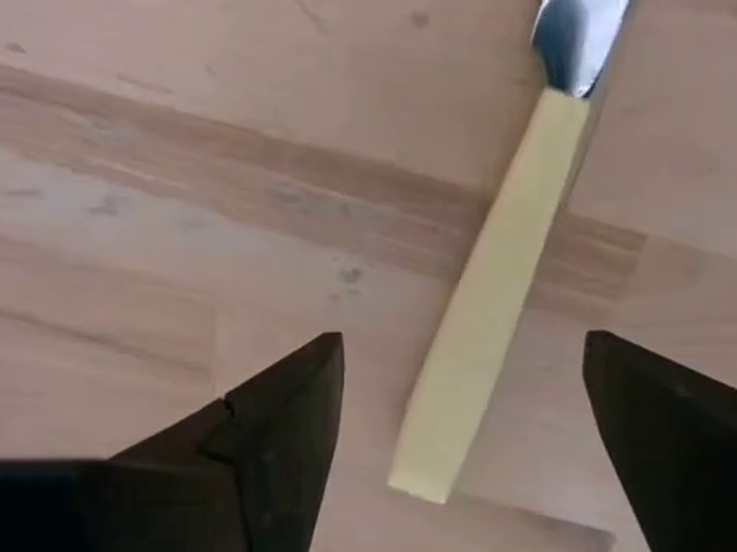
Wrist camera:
Operator: Find the true width of the knife handle. I need it in cm.
Robot: For the knife handle, the width is 1.8 centimetres.
Operator: Looking at this photo, what's the depth of the knife handle? I need it in cm.
Robot: Seen from the camera, the knife handle lies at a depth of 14.6 centimetres.
